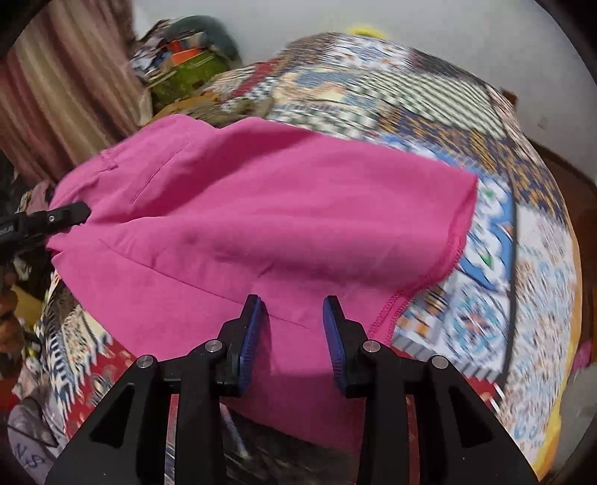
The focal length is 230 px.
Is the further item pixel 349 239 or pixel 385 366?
pixel 349 239

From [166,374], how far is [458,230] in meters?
0.173

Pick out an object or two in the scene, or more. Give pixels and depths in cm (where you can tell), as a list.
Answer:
- striped curtain [67, 85]
- patchwork bedspread [504, 261]
- pink pants [261, 209]: 14.2 cm
- hem [421, 279]: 11.3 cm

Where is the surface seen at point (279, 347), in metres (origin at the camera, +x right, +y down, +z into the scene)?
(-0.006, 0.048, 0.103)

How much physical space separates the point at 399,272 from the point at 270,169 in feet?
0.368

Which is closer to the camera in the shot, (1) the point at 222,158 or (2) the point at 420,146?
(1) the point at 222,158

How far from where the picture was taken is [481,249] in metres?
0.150

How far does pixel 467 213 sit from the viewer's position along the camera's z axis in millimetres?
131

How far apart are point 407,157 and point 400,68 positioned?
426 millimetres

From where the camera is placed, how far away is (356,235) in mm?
117

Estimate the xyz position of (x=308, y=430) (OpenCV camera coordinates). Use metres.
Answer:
(0.008, 0.084, 0.081)

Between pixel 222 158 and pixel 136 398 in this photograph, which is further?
pixel 222 158

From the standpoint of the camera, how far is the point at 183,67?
100.6 cm

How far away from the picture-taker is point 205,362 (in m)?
0.066

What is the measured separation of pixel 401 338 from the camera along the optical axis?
121 mm

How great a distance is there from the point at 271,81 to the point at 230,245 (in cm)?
46.3

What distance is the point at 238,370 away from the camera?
6.6cm

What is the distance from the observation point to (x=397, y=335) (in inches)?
4.79
